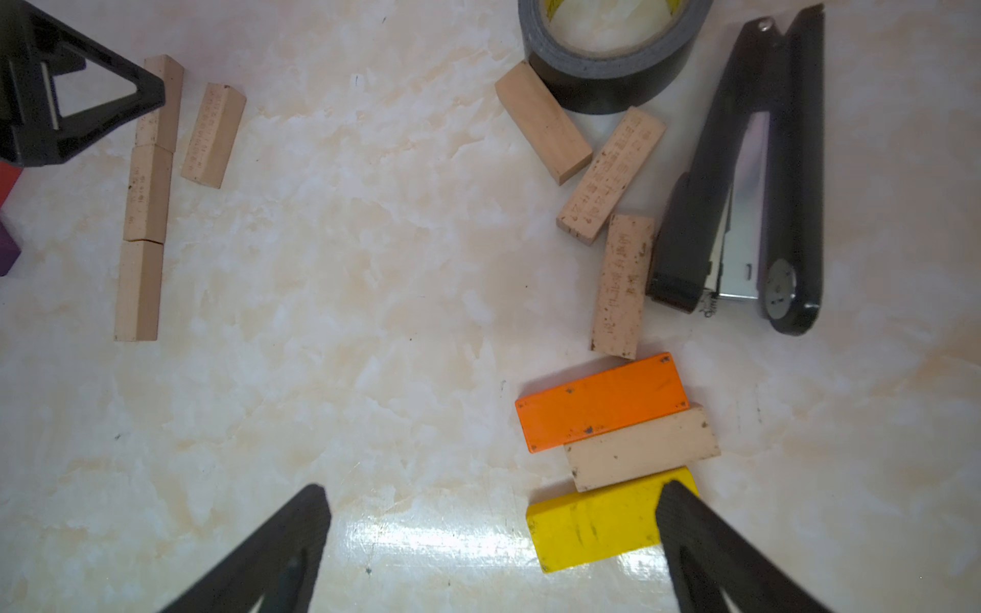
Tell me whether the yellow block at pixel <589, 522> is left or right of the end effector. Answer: right
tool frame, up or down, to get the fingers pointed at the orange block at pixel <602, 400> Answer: down
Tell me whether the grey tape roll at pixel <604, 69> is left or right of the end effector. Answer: right
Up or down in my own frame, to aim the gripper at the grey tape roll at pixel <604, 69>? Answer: up
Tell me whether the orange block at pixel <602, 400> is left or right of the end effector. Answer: right
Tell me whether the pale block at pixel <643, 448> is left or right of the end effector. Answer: right
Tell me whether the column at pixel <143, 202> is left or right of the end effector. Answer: left
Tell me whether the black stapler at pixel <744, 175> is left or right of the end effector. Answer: right
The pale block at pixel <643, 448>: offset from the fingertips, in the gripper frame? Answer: right 82 mm, down 57 mm, forward 71 mm
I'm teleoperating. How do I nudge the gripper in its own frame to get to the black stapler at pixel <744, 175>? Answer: right 131 mm, up 65 mm, forward 125 mm
